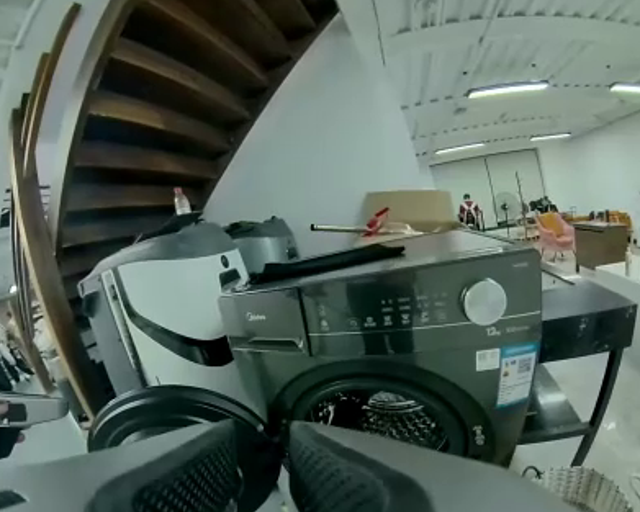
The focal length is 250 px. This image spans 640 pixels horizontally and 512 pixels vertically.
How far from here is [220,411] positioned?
43.2cm

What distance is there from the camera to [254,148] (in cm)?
195.4

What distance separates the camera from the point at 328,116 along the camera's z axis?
1.882 meters

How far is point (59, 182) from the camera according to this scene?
86.6cm

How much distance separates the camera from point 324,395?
46.7 centimetres

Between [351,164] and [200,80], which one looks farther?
[351,164]

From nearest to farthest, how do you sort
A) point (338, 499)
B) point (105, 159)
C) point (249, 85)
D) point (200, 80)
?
point (338, 499) → point (105, 159) → point (200, 80) → point (249, 85)

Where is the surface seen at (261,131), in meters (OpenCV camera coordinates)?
(-0.437, -1.031, 1.937)

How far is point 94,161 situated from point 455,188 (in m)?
6.642

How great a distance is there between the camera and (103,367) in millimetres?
1197

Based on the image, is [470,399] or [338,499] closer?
[338,499]

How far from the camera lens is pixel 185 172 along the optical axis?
1672 mm

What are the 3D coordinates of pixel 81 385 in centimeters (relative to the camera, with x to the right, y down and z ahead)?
(-149.3, 79.3, 96.7)

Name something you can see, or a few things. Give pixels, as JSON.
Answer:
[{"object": "drum", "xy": [392, 411]}]

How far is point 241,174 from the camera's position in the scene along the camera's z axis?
1989 millimetres

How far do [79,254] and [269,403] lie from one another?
5.666 ft

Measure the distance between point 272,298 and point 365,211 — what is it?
1.501 m

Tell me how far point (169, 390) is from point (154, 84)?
153.7 cm
